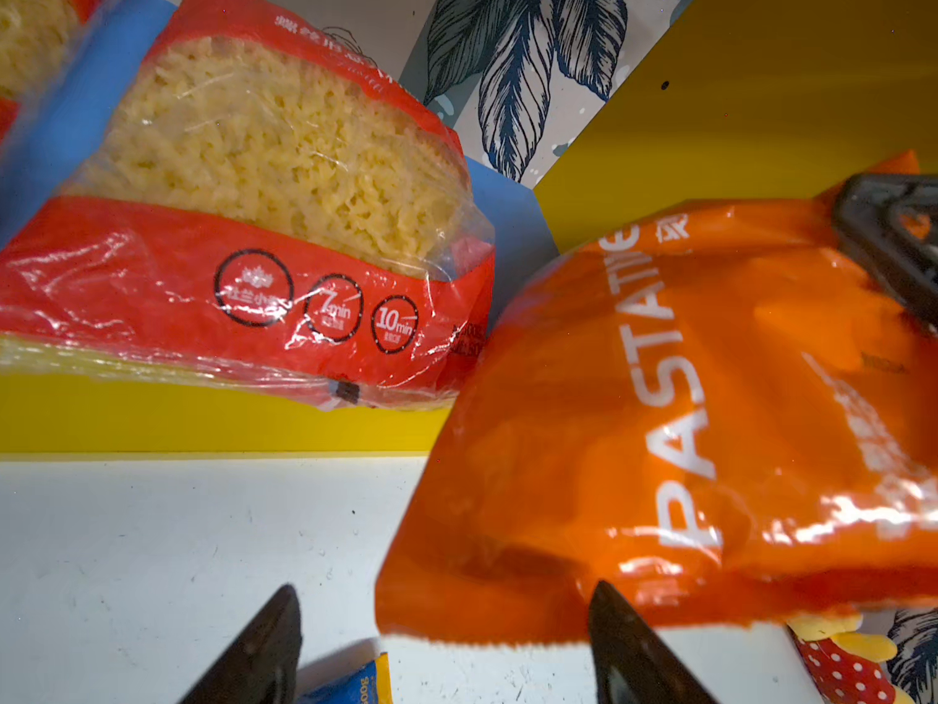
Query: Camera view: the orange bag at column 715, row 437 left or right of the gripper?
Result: right
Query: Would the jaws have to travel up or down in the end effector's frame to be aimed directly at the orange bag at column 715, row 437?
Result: up
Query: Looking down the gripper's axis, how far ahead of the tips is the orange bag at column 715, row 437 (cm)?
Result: 2.5cm
